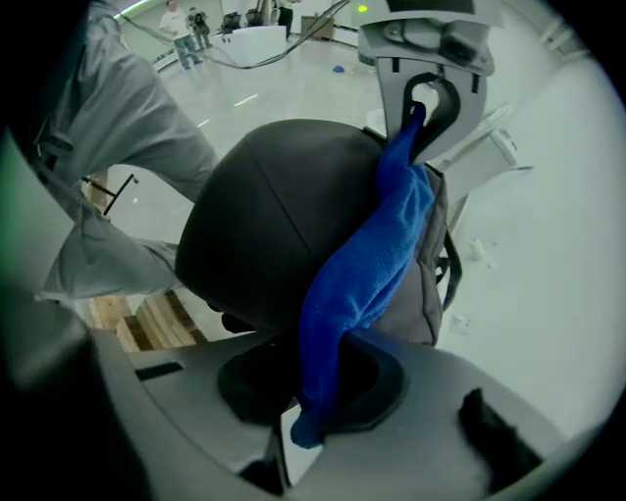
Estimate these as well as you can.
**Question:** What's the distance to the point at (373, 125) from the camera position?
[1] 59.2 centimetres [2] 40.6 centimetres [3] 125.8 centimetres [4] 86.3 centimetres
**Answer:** 1

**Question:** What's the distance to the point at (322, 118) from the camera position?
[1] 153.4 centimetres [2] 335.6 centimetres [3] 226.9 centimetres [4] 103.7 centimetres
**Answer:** 4

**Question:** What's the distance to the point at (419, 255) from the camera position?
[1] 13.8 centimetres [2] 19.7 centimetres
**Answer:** 2

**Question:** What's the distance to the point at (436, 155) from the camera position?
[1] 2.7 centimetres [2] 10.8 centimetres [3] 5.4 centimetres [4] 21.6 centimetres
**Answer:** 2

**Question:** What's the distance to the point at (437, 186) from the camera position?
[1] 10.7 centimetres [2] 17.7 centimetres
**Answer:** 2

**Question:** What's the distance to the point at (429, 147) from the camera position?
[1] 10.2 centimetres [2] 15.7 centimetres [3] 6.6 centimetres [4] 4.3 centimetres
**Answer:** 1

